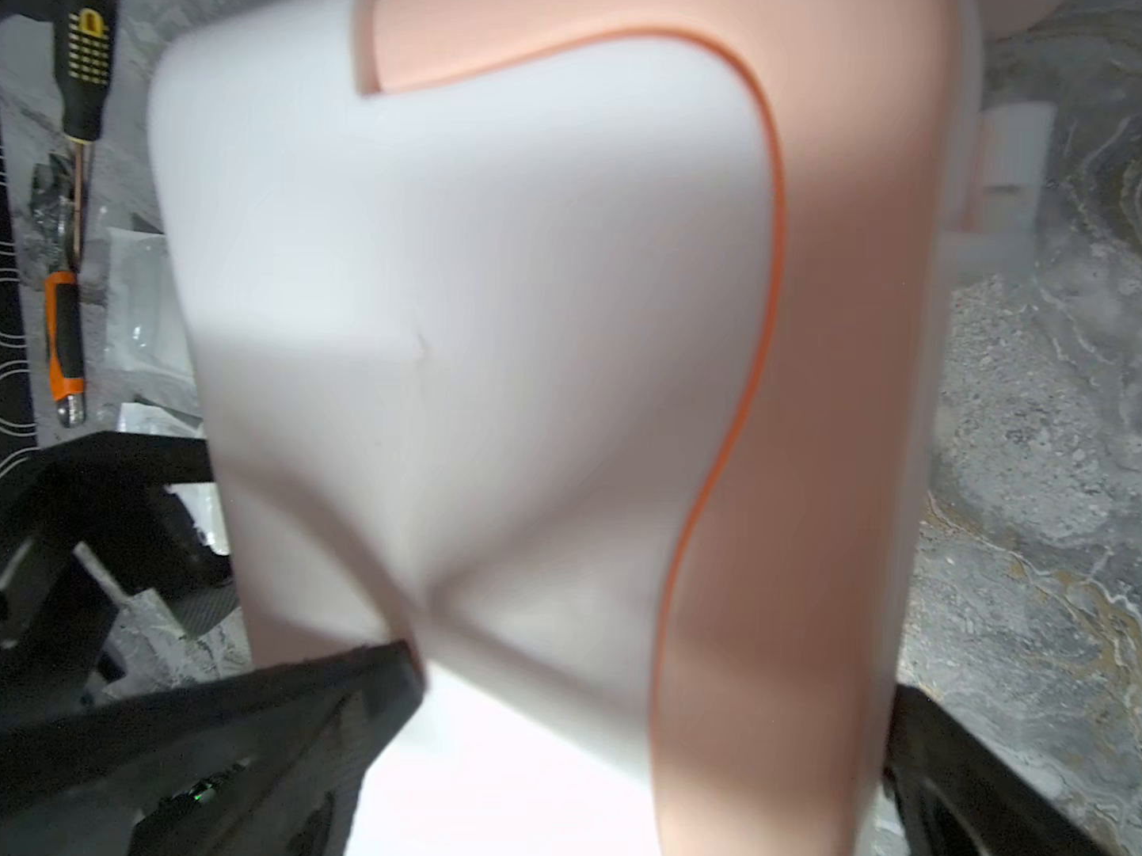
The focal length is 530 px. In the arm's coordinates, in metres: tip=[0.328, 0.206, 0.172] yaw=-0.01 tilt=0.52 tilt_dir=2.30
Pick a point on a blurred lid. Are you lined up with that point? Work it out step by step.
Blurred lid: pixel (470, 323)
Where the gripper would land: (758, 508)
Error right in the picture ≈ -0.019 m
Error up in the picture ≈ 0.065 m
Picture right, in the arm's axes = (cos(yaw), sin(yaw)) = (cos(-0.01), sin(-0.01)) = (1.000, -0.010)
Picture up, in the arm's axes = (-sin(yaw), cos(yaw)) = (0.010, 1.000)
Move = error right × picture right + error up × picture up = -0.019 × (1.000, -0.010) + 0.065 × (0.010, 1.000) = (-0.018, 0.065) m
New position = tip + move = (0.328, 0.206) + (-0.018, 0.065) = (0.310, 0.271) m
Length of the move = √((-0.018)² + 0.065²) = 0.067 m
Lined up (within 0.02 m)? 0.067 ≥ 0.02, so no
